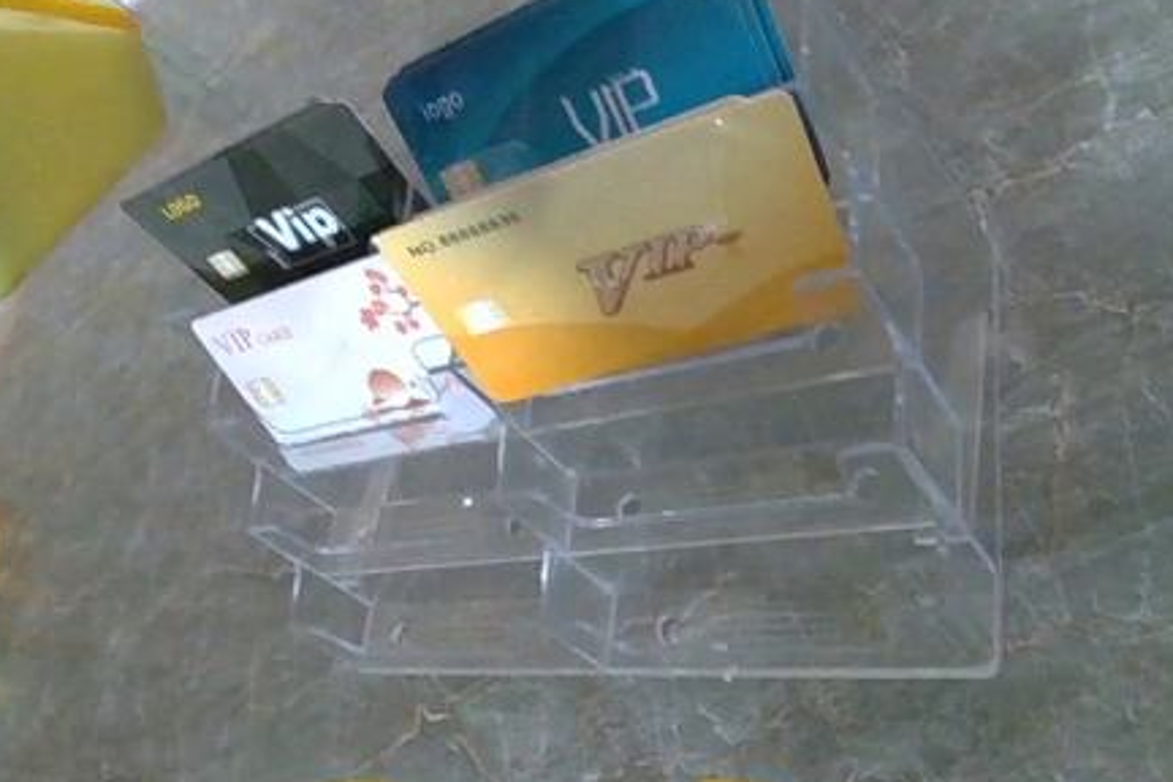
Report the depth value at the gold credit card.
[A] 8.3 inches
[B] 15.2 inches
A
